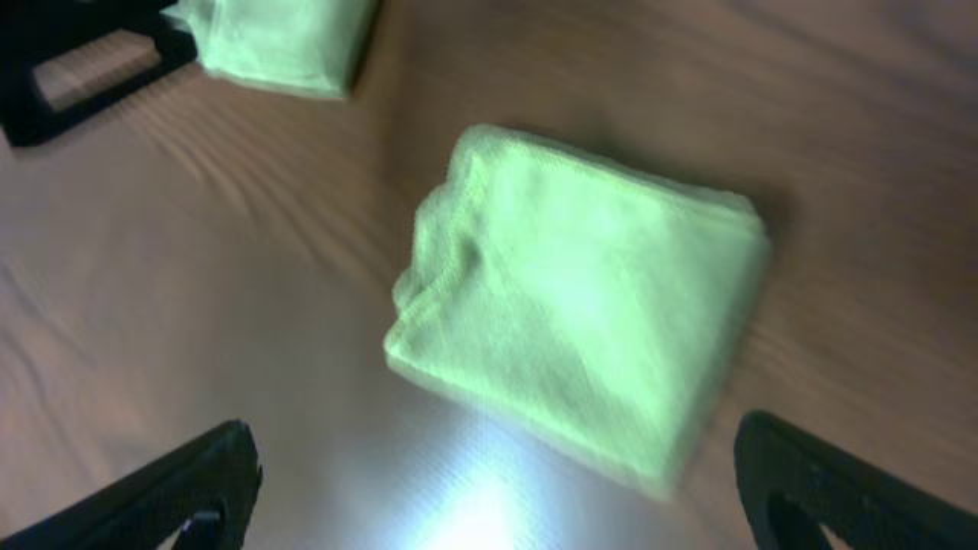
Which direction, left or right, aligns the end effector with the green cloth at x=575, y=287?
right

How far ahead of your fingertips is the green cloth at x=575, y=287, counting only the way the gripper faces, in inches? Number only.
5.0

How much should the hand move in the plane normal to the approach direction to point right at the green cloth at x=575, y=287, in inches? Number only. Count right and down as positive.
(1.6, 1.1)

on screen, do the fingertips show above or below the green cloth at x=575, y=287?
below

